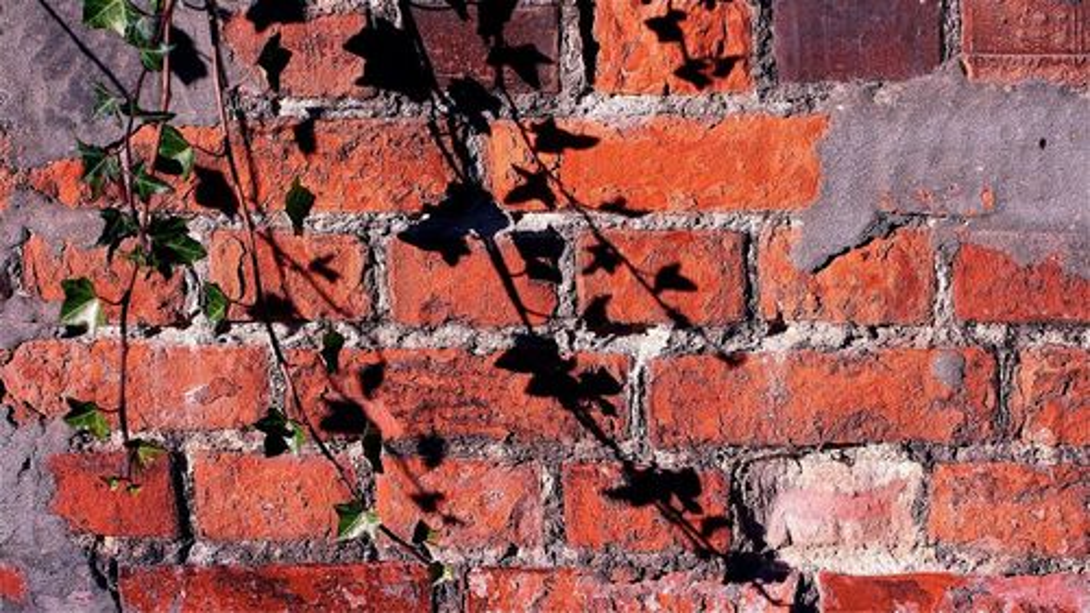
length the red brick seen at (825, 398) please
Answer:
Probably 22 centimeters.
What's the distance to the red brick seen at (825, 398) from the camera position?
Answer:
Around 128 centimeters.
